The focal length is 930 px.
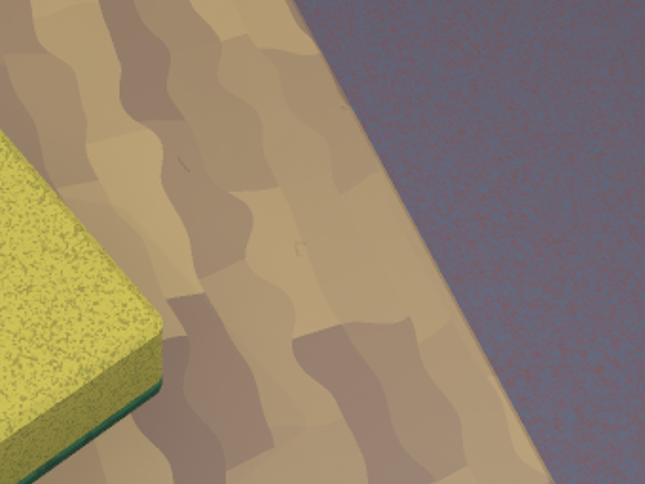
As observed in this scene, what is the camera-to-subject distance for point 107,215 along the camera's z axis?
242 mm

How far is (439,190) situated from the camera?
138.8 cm

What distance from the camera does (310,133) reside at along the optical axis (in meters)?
0.27

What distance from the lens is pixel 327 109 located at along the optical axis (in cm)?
27.1

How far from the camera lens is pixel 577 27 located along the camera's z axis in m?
1.60

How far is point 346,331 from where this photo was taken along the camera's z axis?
23.7cm

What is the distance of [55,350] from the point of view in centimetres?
18.3
